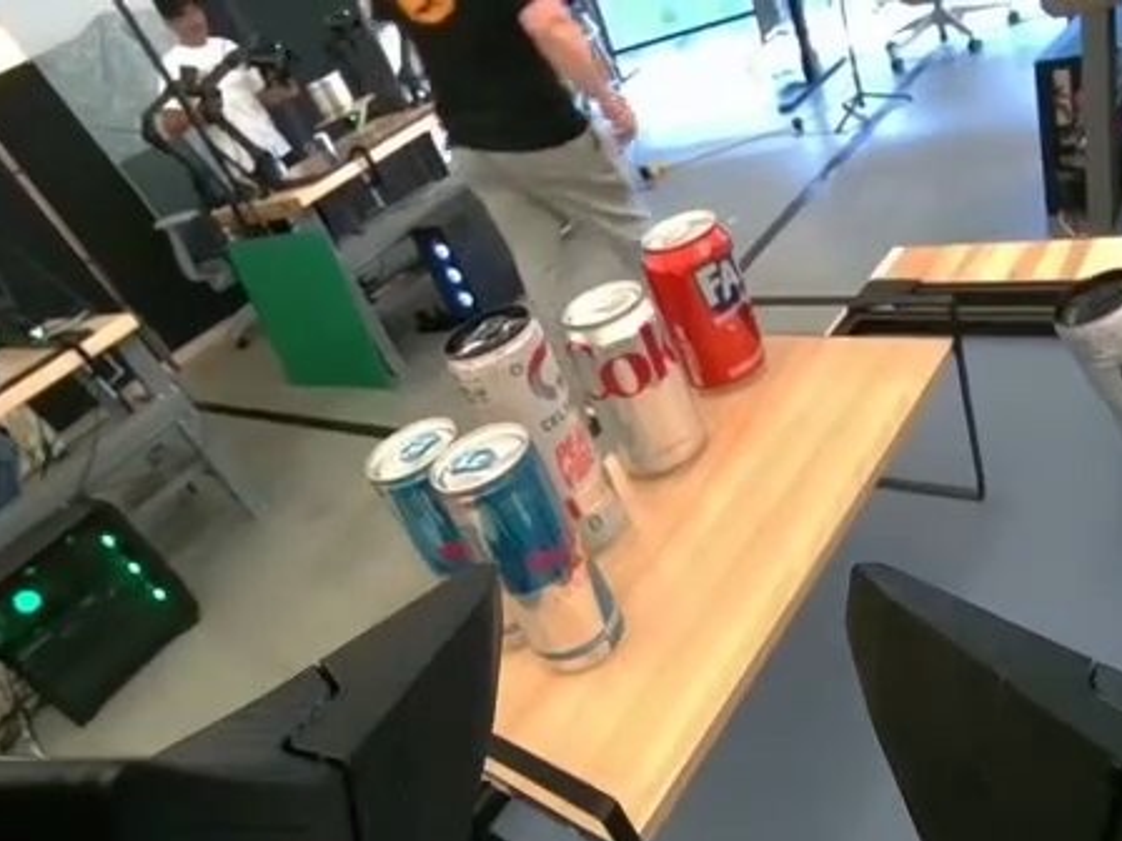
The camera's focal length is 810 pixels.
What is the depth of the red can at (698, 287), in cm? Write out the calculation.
Physical span ≈ 10.9 cm
Endpoints: (675, 216), (730, 382)
Span in the image = √((730 - 675)² + (382 - 216)²) = 175 px
Depth = focal length × physical span / span in the image = 810 × 10.9 / 175 = 50.5 cm
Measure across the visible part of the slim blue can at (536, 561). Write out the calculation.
Physical span ≈ 12.7 cm
Endpoints: (467, 437), (594, 664)
Span in the image = √((594 - 467)² + (664 - 437)²) = 260 px
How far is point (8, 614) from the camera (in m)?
1.75
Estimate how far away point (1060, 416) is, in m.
0.65
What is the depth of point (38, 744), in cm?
182.6
